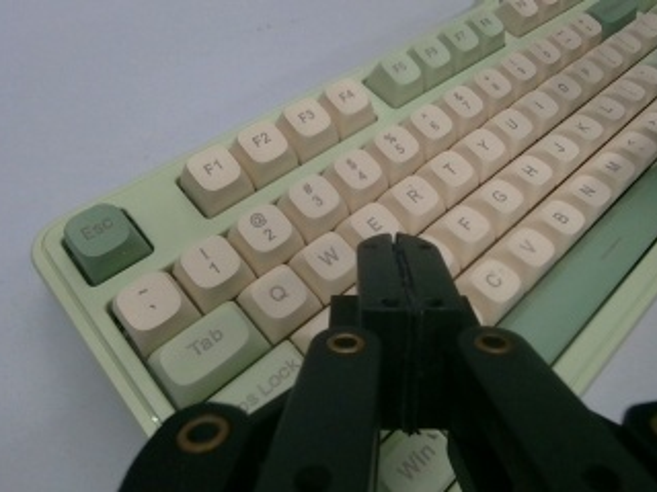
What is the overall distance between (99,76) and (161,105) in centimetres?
3.9

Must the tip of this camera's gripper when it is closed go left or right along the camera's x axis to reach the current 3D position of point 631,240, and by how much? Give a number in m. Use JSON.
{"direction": "right", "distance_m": 0.088}

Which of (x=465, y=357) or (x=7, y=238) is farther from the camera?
(x=7, y=238)

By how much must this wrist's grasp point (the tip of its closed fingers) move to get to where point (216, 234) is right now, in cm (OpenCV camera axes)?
(-4.7, -1.1, 1.9)

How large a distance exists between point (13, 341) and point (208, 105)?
0.127 metres

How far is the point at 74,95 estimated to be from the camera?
0.216 m

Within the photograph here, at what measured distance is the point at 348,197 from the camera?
5.78 inches

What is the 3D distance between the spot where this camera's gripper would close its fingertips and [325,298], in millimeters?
25

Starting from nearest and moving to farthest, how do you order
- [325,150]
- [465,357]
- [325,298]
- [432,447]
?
[465,357] < [432,447] < [325,298] < [325,150]

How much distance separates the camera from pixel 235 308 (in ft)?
0.408

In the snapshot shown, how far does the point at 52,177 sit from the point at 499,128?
0.596 feet

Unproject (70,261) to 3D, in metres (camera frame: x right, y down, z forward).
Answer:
(-0.074, 0.004, 0.131)

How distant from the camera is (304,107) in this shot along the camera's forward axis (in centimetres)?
15.8

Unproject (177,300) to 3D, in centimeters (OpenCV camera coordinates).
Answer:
(-4.0, 1.5, 12.1)

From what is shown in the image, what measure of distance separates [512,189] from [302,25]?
0.553ft

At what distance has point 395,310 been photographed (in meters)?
0.073

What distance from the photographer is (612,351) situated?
0.131m

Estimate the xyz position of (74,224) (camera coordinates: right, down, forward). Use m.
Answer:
(-0.071, -0.006, 0.127)

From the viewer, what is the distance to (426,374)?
7.3cm

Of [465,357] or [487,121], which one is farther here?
[487,121]

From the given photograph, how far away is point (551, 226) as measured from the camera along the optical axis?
145 mm

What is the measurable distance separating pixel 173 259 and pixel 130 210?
0.92 inches

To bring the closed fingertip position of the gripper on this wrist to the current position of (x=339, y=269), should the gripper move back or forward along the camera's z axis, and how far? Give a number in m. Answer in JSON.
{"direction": "forward", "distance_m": 0.020}

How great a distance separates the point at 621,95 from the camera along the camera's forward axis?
186 millimetres

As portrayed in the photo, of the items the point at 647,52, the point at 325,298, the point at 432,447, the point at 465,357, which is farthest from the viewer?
the point at 647,52

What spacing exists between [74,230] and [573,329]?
14.6 centimetres

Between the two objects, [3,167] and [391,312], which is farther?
[3,167]
